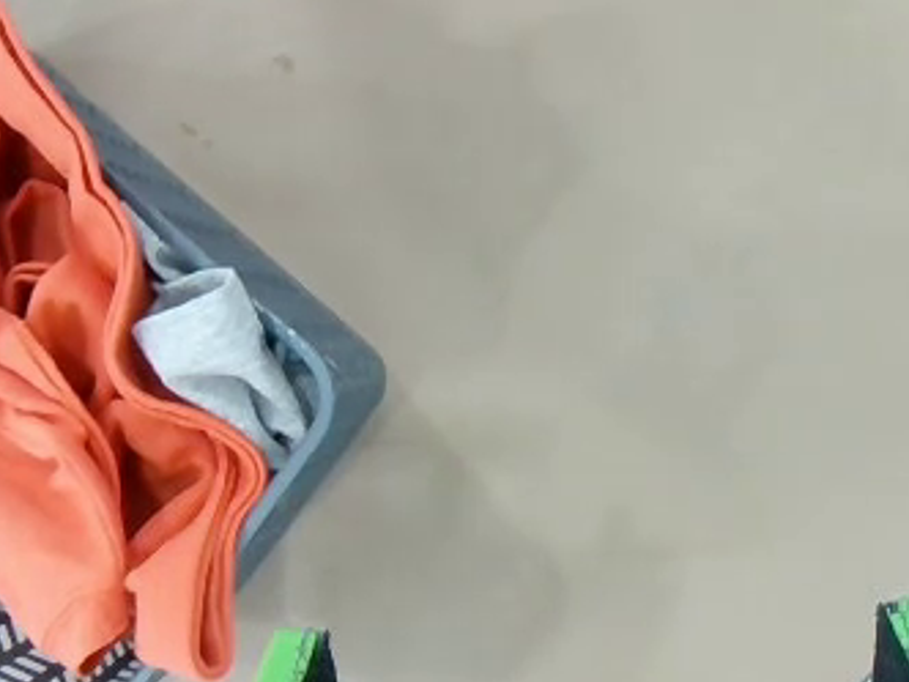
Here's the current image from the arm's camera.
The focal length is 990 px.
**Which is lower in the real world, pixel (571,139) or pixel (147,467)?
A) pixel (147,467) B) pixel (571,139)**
B

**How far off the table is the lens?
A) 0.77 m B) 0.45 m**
B

